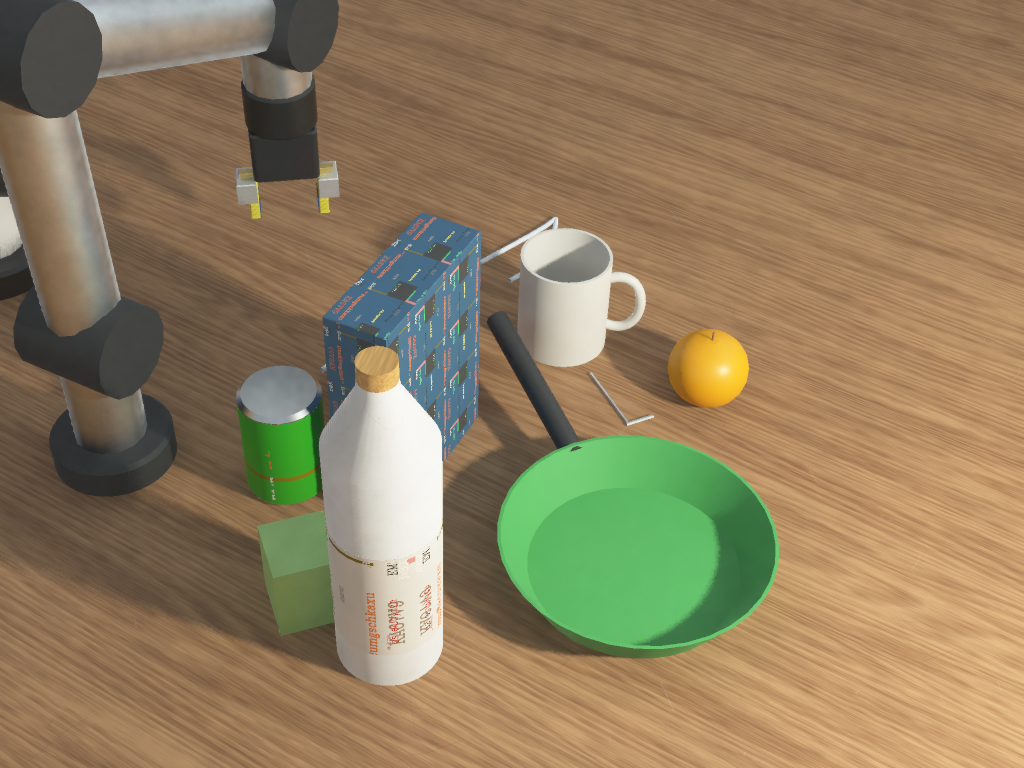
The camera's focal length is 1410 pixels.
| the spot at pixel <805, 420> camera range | 1.38 m |
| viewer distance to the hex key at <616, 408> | 1.38 m |
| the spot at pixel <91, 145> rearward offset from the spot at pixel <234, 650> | 0.54 m |
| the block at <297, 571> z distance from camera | 1.12 m |
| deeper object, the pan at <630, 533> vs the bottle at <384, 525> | the pan |
